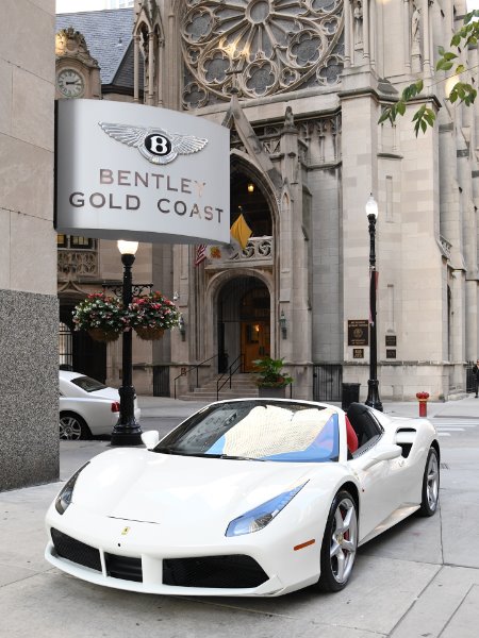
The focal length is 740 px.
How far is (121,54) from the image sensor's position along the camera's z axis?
37312 mm

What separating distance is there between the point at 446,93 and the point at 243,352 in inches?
593

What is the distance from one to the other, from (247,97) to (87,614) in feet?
96.6

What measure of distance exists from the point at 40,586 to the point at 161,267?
27760 mm

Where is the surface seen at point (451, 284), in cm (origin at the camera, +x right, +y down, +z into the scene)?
(916, -149, 3198)

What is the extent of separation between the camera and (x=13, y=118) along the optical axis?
871 centimetres

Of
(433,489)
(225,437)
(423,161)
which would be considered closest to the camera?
(225,437)

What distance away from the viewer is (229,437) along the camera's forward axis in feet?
19.5

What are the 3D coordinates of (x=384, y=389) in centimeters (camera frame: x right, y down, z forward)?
(528, 257, 2695)

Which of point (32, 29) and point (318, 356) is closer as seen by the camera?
point (32, 29)

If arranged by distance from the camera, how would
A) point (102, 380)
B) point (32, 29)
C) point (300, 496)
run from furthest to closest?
1. point (102, 380)
2. point (32, 29)
3. point (300, 496)

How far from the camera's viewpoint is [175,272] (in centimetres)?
3036

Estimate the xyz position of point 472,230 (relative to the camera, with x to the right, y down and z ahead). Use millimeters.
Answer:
(11214, -4285, 35750)

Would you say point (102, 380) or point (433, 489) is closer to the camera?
point (433, 489)

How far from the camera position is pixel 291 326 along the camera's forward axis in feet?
91.0

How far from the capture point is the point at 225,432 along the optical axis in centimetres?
604

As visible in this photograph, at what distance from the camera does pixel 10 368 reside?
8.54m

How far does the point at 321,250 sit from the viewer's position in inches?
1141

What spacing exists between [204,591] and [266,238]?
2539 cm

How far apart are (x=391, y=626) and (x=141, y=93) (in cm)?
3237

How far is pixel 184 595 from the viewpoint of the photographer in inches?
176

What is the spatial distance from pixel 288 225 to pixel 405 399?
25.2 ft

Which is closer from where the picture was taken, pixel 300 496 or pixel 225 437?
pixel 300 496
